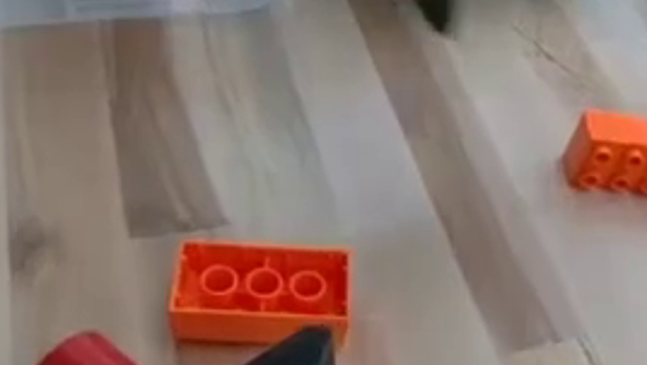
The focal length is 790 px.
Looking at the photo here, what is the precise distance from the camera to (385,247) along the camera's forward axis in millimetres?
339

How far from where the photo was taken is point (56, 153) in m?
0.360

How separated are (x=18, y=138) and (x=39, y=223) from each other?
0.160ft

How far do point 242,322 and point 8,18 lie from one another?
0.206 meters

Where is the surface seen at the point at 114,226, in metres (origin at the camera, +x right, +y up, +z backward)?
(-0.083, -0.018, -0.336)

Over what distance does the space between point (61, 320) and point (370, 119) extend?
0.169m

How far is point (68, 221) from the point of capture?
0.335m

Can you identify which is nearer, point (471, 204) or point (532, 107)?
point (471, 204)

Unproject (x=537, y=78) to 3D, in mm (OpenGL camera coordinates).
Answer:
(119, 57, -425)

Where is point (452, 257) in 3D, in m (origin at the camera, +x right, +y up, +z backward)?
(0.057, -0.033, -0.338)

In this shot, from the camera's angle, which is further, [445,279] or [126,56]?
[126,56]

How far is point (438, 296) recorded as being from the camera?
1.066ft

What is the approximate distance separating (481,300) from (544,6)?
225 mm

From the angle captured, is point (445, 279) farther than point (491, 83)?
No

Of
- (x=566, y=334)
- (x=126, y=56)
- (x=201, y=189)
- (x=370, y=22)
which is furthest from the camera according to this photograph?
(x=370, y=22)

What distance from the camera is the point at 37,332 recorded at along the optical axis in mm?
301

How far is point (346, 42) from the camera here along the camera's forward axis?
0.428 m

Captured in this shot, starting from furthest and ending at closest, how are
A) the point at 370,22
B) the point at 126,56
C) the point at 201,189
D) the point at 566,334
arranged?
the point at 370,22 → the point at 126,56 → the point at 201,189 → the point at 566,334

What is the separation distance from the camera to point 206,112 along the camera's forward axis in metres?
0.384

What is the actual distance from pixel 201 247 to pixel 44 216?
0.071 meters

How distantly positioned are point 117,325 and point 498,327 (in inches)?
5.85

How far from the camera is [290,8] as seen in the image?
1.449ft

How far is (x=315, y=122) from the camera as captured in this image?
387mm
